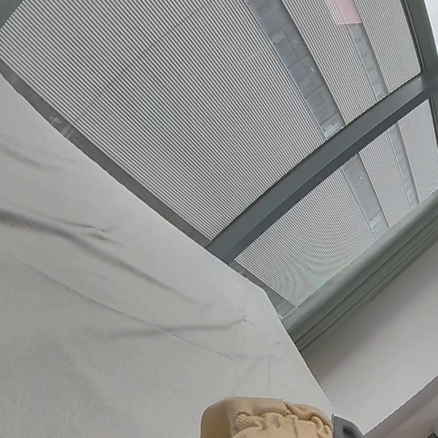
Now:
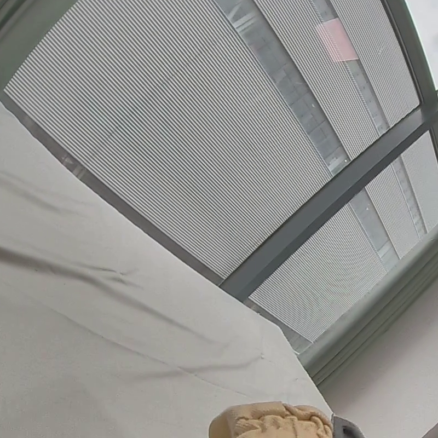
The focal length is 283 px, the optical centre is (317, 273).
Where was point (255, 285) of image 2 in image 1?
[242, 247]
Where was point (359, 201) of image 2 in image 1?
[352, 167]
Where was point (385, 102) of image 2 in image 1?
[385, 67]
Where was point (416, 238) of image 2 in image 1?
[408, 208]
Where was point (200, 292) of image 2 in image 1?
[184, 252]
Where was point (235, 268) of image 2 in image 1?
[221, 229]
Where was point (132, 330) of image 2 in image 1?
[110, 288]
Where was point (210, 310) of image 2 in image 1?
[193, 270]
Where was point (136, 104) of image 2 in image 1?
[123, 57]
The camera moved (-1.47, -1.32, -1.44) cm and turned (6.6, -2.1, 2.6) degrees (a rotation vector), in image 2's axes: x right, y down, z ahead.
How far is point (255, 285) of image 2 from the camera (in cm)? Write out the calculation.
Match in image 1: (242, 247)
Lens distortion: small
With the camera's turn undone = (242, 247) rotated by (-6.6, 2.1, -2.6) degrees = (253, 283)
Disparity in x = 253 − 255 = -2 px, too small to triangulate
Depth ≈ 145.1 cm
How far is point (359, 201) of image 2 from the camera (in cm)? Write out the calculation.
Match in image 1: (352, 167)
Lens distortion: small
With the camera's turn undone = (352, 167) rotated by (-6.6, 2.1, -2.6) degrees = (357, 201)
Disparity in x = 357 − 359 = -2 px, too small to triangulate
Depth ≈ 157.4 cm
